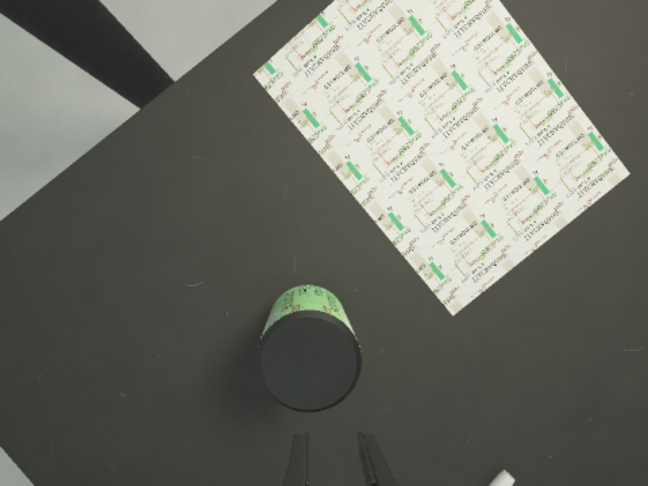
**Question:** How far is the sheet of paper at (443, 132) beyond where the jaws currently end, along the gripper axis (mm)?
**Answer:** 213 mm

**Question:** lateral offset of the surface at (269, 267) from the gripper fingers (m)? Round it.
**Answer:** Left by 0.05 m

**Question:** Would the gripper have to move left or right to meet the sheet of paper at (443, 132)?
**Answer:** Right

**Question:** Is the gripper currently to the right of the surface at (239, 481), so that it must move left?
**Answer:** Yes

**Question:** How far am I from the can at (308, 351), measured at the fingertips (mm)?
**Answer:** 107 mm

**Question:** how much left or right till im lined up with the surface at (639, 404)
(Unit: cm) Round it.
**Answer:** Right by 32 cm

